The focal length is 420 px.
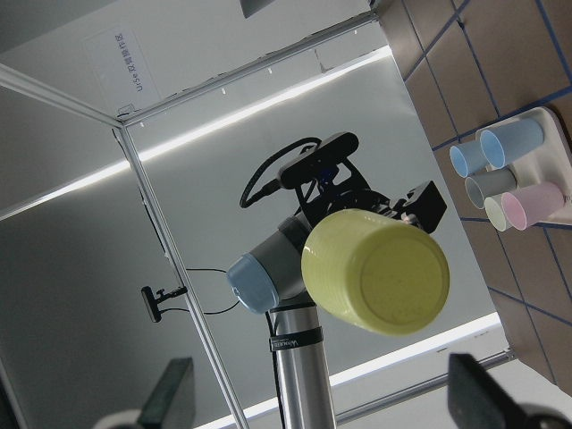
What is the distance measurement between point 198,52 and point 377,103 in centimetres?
124.7

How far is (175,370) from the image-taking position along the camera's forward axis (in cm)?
13.4

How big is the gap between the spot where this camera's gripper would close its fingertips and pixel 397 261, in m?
0.128

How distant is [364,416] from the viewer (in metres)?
1.516

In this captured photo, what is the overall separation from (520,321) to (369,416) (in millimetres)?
658

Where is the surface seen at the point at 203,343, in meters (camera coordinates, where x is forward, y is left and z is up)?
(1.498, 0.304, -0.465)

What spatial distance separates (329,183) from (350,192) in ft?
0.093

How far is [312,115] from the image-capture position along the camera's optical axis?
2.625 metres

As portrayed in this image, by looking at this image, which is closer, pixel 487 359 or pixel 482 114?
pixel 482 114

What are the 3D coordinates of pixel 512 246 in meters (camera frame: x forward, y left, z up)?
(1.053, -0.570, -0.080)

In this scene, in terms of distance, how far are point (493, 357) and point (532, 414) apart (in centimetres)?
147.6

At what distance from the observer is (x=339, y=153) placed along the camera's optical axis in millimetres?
423

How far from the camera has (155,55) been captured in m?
2.835

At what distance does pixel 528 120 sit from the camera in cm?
76.1

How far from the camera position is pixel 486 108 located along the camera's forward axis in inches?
36.09

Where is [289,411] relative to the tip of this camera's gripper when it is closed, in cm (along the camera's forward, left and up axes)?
(41.5, 1.0, -21.5)

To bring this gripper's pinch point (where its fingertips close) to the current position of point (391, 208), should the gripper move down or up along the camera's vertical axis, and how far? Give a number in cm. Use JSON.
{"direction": "up", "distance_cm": 6.3}

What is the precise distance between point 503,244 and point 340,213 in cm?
93.3

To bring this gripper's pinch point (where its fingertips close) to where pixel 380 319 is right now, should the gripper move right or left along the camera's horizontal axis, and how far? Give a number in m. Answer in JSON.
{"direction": "right", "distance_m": 0.048}

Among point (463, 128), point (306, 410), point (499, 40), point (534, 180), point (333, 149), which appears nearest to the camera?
point (333, 149)

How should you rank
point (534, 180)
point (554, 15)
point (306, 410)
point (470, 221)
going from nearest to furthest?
1. point (306, 410)
2. point (554, 15)
3. point (534, 180)
4. point (470, 221)

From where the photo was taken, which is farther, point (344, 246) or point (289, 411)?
point (289, 411)

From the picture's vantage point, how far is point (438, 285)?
26.9 cm

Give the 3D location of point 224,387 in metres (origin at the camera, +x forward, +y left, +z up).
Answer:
(1.471, 0.223, -0.612)

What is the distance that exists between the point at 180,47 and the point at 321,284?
2867 millimetres

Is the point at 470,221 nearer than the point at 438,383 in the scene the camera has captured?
Yes

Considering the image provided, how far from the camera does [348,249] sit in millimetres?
282
